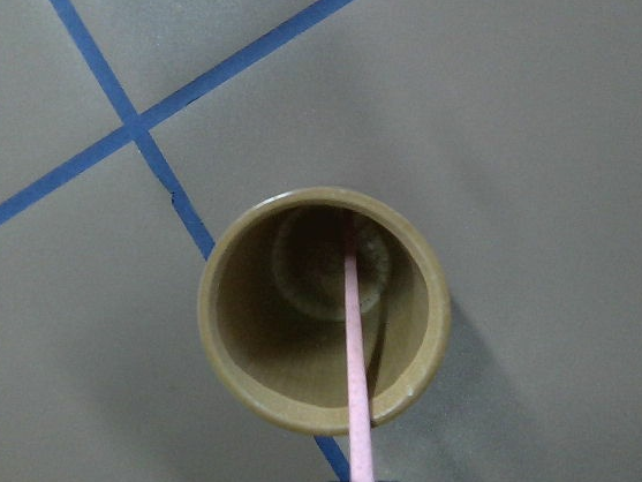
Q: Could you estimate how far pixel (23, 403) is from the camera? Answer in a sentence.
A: The camera is 13.1 inches from pixel (23, 403).
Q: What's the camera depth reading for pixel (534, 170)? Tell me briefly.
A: Roughly 12.1 inches.
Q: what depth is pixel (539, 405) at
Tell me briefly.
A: About 12.4 inches from the camera.
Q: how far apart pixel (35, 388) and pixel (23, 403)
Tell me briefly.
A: Looks like 0.5 inches.
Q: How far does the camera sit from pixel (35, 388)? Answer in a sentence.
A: I'd say 13.1 inches.
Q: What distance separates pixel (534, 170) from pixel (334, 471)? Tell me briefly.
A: Straight line: 8.4 inches.
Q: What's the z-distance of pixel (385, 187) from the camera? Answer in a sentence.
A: That's 12.3 inches.
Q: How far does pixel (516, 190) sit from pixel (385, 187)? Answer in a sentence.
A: They're about 3.0 inches apart.
